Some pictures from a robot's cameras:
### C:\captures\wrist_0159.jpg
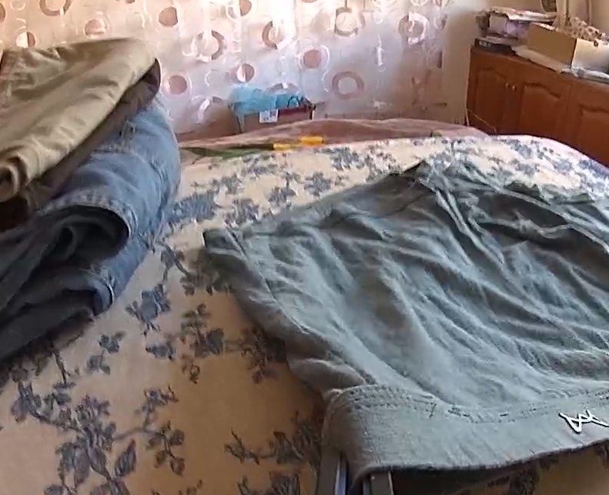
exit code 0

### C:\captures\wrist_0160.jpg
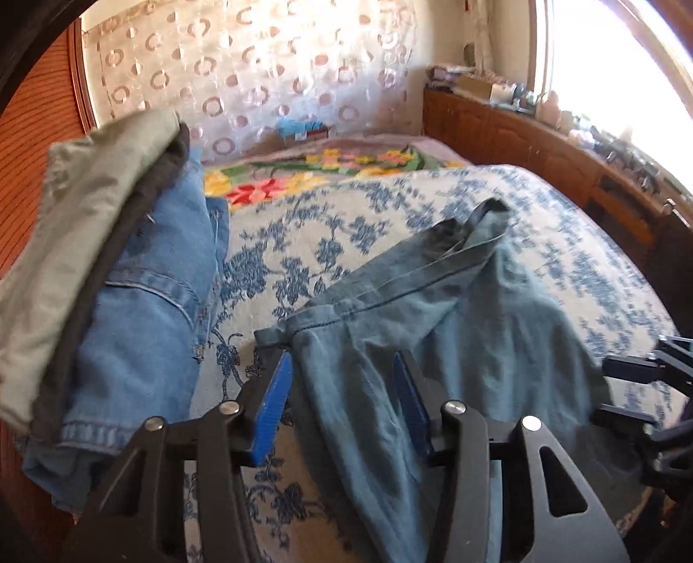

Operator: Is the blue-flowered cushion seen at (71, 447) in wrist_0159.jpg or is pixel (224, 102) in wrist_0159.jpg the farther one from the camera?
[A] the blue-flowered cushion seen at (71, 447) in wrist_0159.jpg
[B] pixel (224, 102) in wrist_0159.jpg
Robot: B
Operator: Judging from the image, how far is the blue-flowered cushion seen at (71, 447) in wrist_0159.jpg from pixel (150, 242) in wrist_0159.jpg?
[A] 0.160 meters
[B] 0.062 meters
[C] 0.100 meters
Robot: A
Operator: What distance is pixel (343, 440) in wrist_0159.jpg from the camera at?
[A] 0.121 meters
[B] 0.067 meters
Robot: A
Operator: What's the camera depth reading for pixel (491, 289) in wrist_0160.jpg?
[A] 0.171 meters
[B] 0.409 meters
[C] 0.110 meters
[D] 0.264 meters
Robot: A
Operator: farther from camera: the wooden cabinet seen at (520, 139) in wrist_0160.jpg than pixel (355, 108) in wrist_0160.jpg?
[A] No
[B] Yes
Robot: A
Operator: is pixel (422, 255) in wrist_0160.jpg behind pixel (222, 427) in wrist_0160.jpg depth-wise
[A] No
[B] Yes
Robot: B
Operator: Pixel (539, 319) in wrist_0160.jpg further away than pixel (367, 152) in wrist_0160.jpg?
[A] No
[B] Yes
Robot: A
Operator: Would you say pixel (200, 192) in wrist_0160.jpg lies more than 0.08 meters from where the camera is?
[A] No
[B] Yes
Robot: B
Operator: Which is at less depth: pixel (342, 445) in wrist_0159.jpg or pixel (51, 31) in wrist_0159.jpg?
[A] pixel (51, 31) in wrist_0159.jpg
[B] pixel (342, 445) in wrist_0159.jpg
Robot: B
